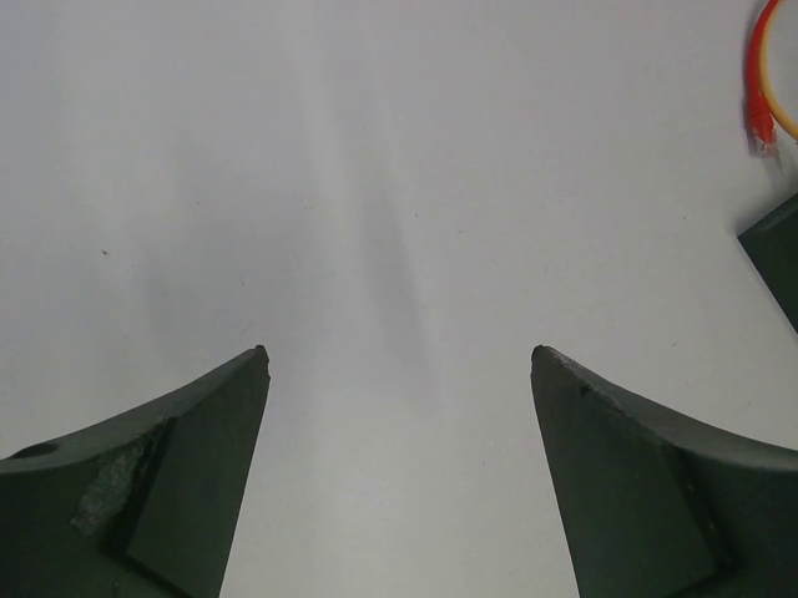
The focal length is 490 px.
How far should you strafe to line up with the loose red plug @ [758, 118]?
24.0cm right
How far do the arm's fingertips sit from the switch @ [776, 249]?
approx. 29.6cm
What advance is still needed to bring the fingertips level with the loose red plug @ [758, 118]?
approx. 21.7cm
